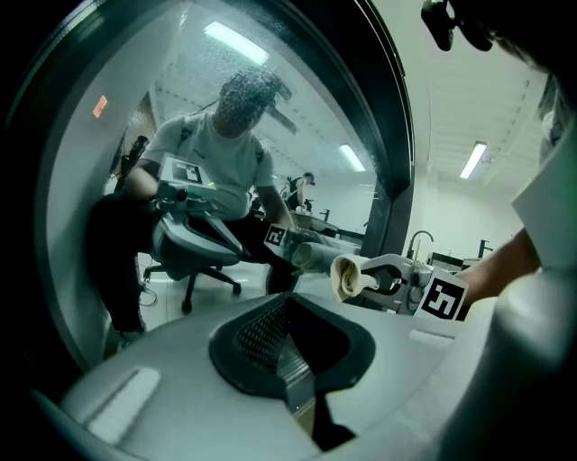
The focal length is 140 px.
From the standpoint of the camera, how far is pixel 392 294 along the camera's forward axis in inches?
7.27

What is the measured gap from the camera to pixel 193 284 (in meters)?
0.622

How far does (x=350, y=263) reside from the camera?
200 mm

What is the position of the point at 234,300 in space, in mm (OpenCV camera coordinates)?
(-341, 453, 786)

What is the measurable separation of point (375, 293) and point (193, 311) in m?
0.776

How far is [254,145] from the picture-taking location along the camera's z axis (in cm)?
51.4

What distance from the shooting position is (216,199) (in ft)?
1.559

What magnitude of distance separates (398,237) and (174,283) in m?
1.262

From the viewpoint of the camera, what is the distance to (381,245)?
1.908 ft

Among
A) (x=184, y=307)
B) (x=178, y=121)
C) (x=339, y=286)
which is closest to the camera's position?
(x=339, y=286)

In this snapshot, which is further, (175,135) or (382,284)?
(382,284)

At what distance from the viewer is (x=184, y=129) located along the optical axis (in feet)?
1.062

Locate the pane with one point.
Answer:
(108,180)

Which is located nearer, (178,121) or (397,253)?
(178,121)

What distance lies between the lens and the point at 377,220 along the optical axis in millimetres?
597

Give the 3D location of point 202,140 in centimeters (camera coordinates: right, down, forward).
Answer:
(-29.7, -31.2, 37.7)

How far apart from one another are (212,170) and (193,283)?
594 mm

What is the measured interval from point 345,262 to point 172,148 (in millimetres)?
571
